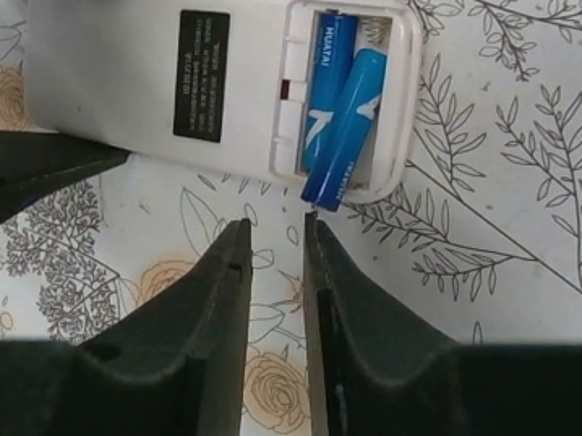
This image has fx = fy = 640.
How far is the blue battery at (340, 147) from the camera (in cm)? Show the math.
True size ≈ 4.3 cm
Opposite edges: (318, 206), (378, 52)
Size in the image = √((378 - 318)² + (206 - 52)²) = 165 px
Distance = focal length × true size / size in the image = 640 × 4.3 / 165 = 16.7 cm
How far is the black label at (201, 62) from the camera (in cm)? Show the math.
True size ≈ 3.6 cm
Opposite edges: (196, 138), (205, 12)
Size in the image = √((205 - 196)² + (138 - 12)²) = 126 px
Distance = focal length × true size / size in the image = 640 × 3.6 / 126 = 18.3 cm
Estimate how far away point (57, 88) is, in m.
0.209
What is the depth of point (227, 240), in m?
0.129
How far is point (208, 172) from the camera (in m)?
0.208
